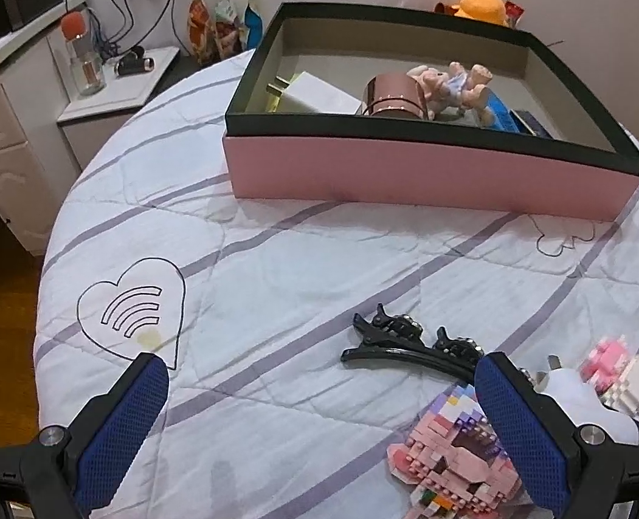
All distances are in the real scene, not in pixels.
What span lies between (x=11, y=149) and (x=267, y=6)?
87.3 centimetres

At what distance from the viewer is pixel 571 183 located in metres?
0.201

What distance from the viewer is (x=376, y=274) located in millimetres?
194

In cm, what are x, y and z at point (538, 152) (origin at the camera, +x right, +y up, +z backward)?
(13.0, 6.2, -18.8)

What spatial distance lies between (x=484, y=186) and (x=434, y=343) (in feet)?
0.350

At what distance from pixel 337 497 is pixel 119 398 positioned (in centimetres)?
9.5

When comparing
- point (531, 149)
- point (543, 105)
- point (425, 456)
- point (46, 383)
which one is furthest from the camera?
point (543, 105)

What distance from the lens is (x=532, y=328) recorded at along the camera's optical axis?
6.83 inches

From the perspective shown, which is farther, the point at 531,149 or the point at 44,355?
the point at 531,149

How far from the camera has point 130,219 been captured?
21.3 centimetres

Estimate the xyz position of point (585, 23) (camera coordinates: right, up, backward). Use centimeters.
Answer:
(101.8, 88.9, -93.9)

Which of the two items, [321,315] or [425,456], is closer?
[425,456]

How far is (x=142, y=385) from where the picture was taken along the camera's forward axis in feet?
0.298

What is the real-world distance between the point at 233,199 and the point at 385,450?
16.6 cm

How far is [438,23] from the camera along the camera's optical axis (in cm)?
32.6

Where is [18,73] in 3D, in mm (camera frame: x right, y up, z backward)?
(-755, 458, -620)

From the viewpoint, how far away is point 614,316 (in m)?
0.174

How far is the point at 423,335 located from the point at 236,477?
0.350 feet

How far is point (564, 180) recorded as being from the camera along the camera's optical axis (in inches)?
7.88

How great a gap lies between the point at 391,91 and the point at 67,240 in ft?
0.770

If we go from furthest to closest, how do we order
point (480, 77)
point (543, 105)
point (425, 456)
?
1. point (543, 105)
2. point (480, 77)
3. point (425, 456)

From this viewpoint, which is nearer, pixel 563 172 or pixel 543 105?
pixel 563 172

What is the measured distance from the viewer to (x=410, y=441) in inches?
5.28
